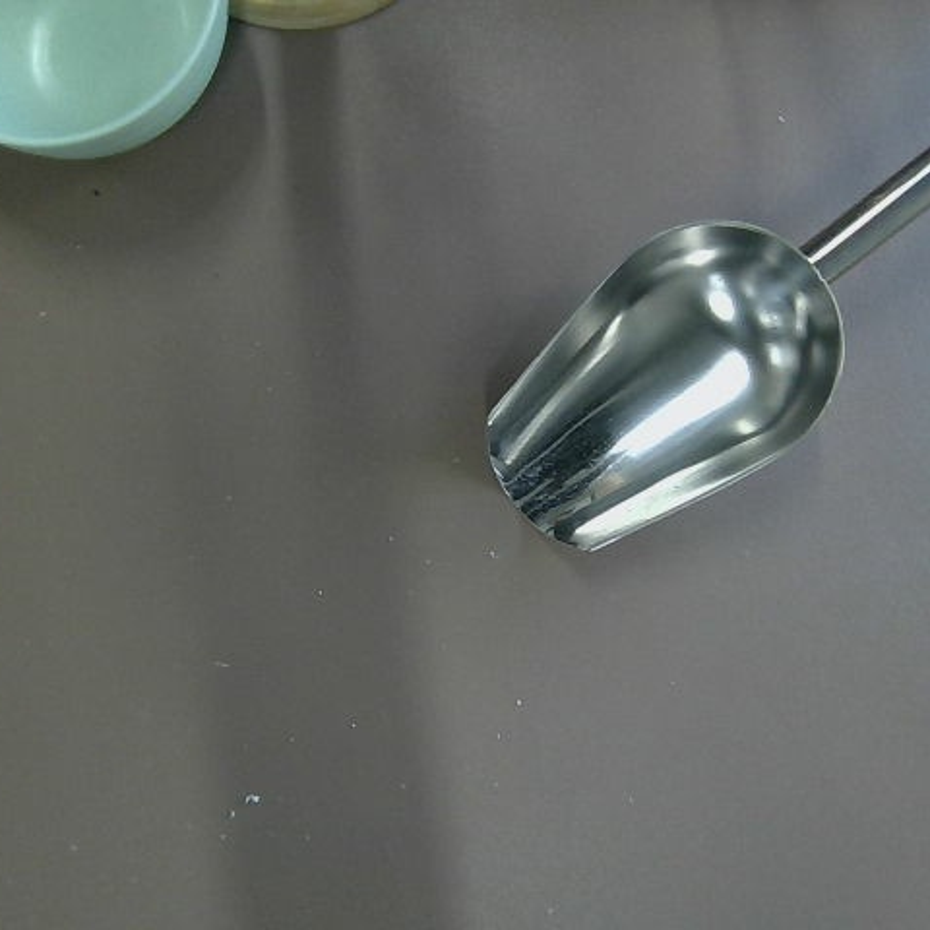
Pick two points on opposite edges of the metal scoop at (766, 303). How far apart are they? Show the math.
True span: about 8.2 cm
Opposite edges: (687, 224), (838, 375)
Apparent span = sqrt((838 - 687)^2 + (375 - 224)^2) = 214 px
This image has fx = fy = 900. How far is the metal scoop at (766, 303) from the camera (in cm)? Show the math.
Depth = focal length * true span / apparent span = 900 * 8.2 / 214 = 34.5 cm
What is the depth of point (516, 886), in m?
0.373
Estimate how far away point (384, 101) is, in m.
0.393
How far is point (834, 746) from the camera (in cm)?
37.3
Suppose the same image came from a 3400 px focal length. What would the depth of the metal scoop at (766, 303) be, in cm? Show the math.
Depth = focal length * true span / apparent span = 3400 * 8.2 / 214 = 130.3 cm
